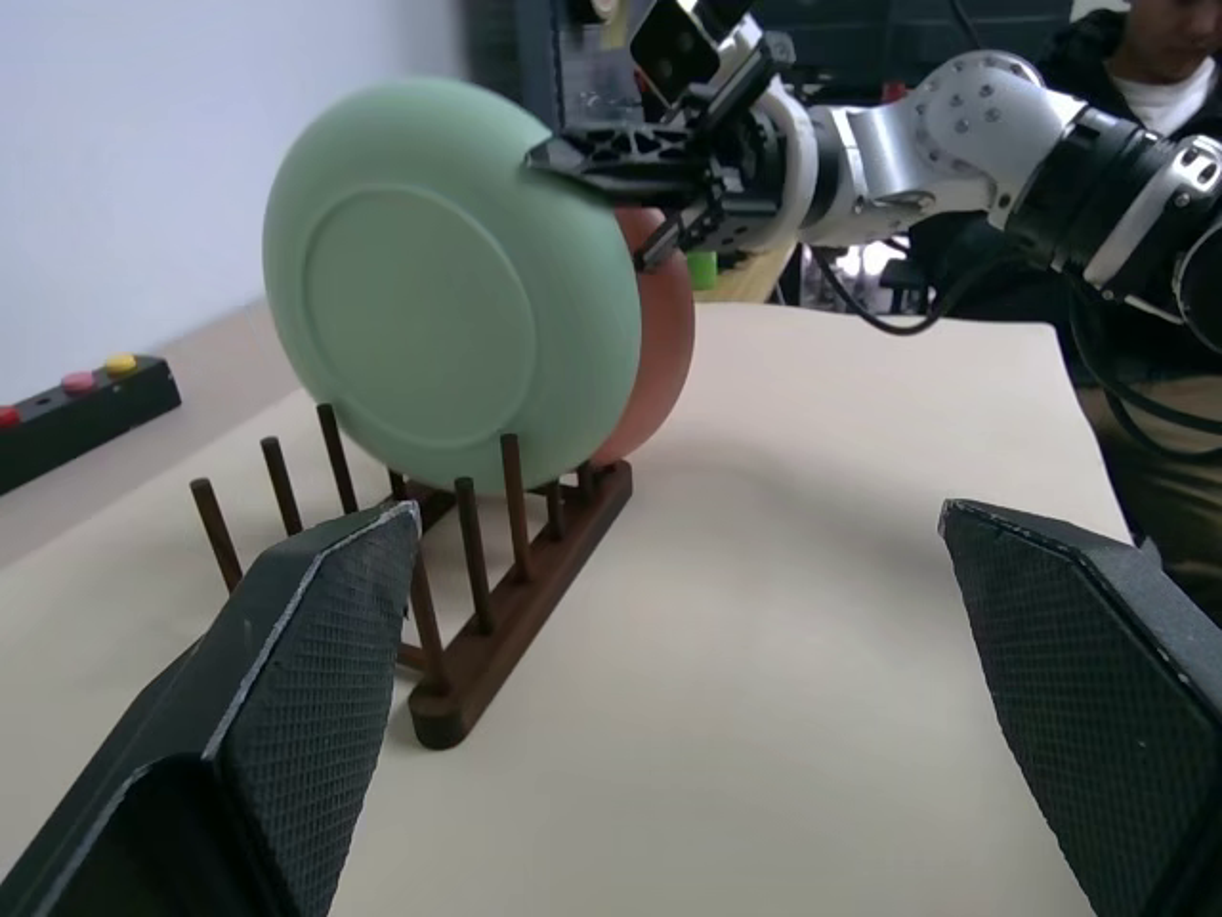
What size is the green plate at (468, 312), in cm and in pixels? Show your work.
Physical span ≈ 17.2 cm
Edge pixels: (316, 120), (584, 459)
Span in the image = √((584 - 316)² + (459 - 120)²) = 432 px
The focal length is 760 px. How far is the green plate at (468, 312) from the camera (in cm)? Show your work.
Depth = focal length · physical span / span in the image = 760 · 17.2 / 432 = 30.3 cm
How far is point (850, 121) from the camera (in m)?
0.335
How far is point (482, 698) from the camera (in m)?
0.286
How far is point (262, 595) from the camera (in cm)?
7.0
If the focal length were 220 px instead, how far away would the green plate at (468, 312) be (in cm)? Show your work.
Depth = focal length · physical span / span in the image = 220 · 17.2 / 432 = 8.8 cm
